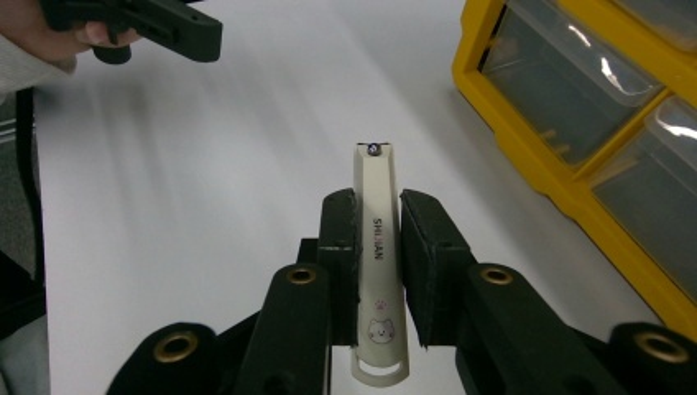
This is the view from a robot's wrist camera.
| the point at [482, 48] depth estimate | 10.9 inches. |
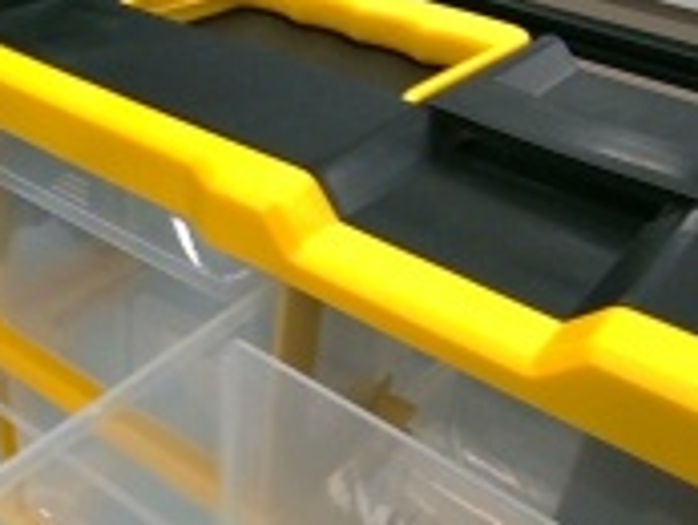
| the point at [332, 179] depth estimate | 7.4 inches. |
